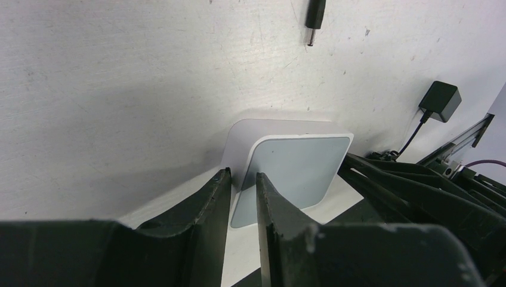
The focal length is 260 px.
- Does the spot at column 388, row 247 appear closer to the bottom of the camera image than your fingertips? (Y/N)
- Y.
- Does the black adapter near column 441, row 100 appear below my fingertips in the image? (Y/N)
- N.
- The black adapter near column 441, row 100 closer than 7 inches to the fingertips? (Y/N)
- N.
